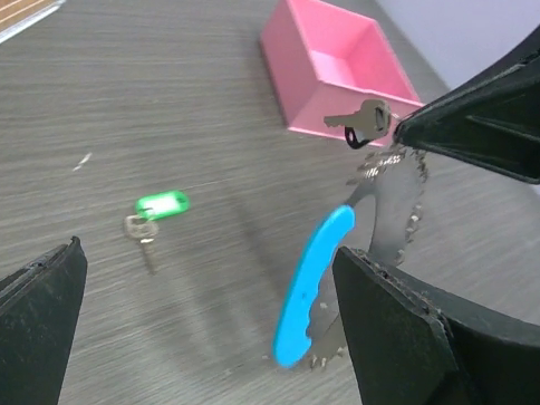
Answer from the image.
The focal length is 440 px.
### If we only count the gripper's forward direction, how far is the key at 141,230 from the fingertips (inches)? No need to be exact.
For the fingertips to be even with the key at 141,230, the arm must advance 5 inches.

